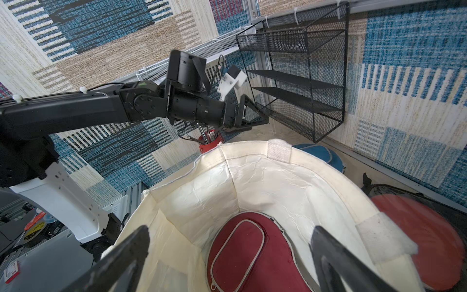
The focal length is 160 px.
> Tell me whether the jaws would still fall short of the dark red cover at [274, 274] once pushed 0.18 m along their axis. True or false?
false
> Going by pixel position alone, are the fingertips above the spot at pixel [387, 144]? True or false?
False.
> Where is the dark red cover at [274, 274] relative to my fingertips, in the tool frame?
The TCP reaches the dark red cover at [274, 274] after a tool-frame translation of 8.1 cm to the right, 25.3 cm down and 11.2 cm forward.
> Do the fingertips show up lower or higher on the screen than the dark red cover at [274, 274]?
In the picture, the fingertips appear higher than the dark red cover at [274, 274].
